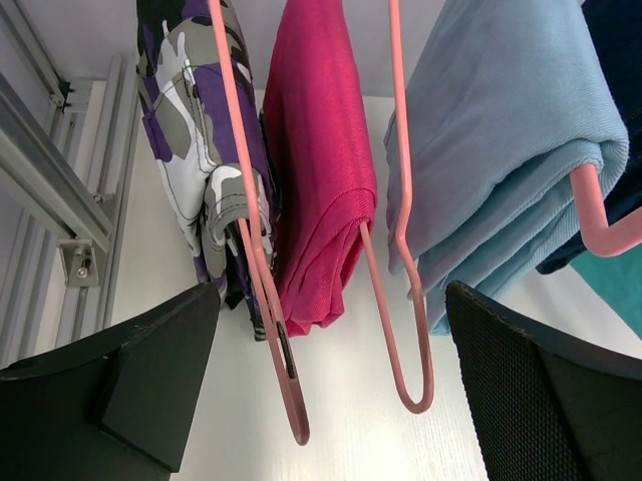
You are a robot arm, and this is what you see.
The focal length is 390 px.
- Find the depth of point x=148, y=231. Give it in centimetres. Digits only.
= 50.6
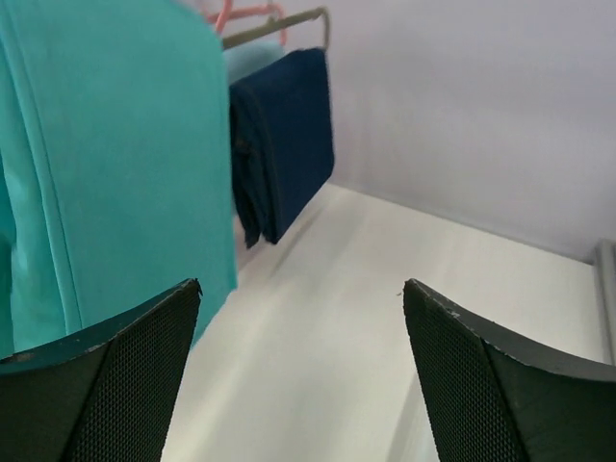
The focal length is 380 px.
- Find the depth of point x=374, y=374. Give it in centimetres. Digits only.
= 56.5
